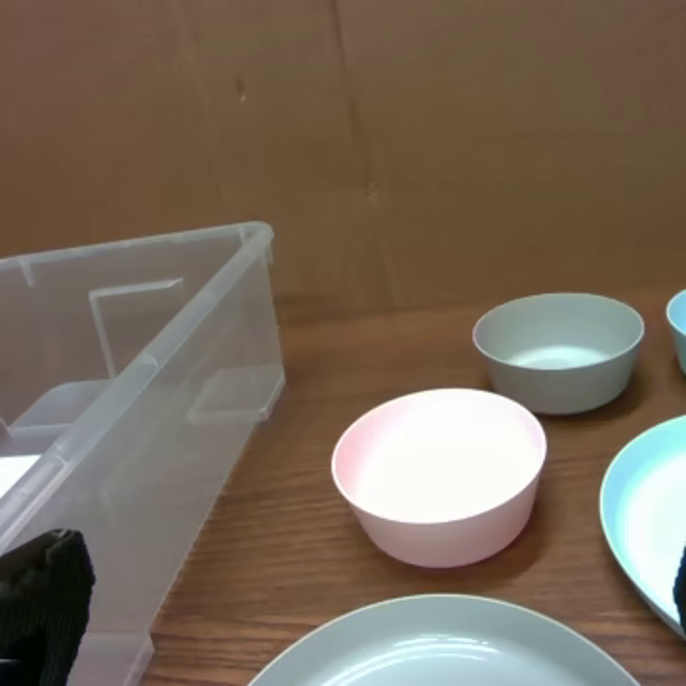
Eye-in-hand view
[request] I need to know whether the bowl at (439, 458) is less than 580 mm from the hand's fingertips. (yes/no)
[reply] yes
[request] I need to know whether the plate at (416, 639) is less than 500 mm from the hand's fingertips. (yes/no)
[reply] yes
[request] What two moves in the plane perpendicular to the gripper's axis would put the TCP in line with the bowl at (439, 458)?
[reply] right by 39 mm, down by 160 mm
